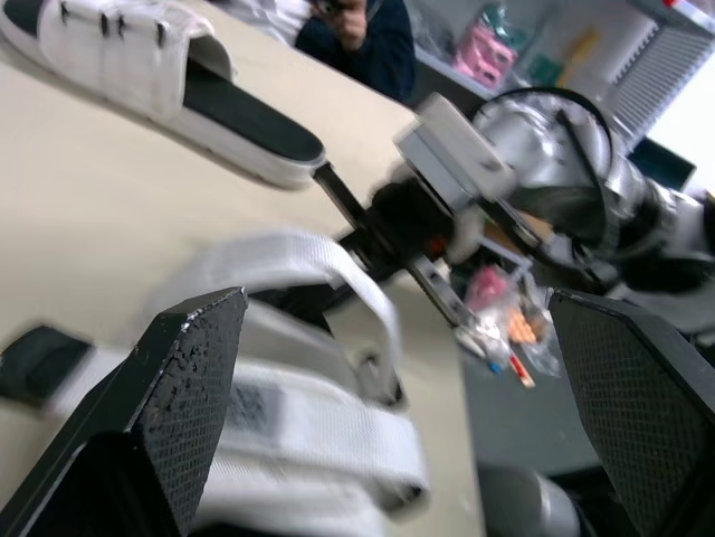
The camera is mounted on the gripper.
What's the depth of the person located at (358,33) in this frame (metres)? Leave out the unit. 0.977
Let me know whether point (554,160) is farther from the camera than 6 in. Yes.
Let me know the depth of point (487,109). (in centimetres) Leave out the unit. 26.9
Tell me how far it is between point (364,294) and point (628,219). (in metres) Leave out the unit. 0.231
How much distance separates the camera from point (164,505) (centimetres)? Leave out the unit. 6.3
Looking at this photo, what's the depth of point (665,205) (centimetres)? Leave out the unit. 31.3
